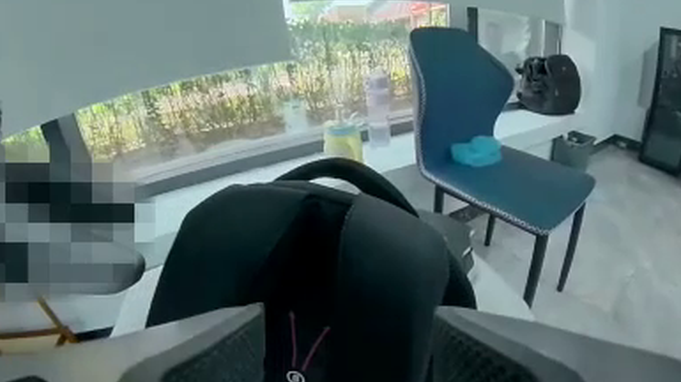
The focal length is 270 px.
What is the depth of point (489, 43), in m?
1.522
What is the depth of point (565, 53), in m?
1.521
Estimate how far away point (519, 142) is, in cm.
122.9
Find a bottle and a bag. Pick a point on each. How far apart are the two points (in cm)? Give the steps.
Bottle: pixel (375, 84), depth ≈ 100.2 cm
Bag: pixel (549, 80), depth ≈ 139.2 cm
Gap in the image plane ≈ 122.2 cm
Depth gap = 139.2 - 100.2 = 39.0 cm
Straight-line distance = √(gap in the image plane² + depth gap²) = √(122.2² + 39.0²) = 128.3 cm
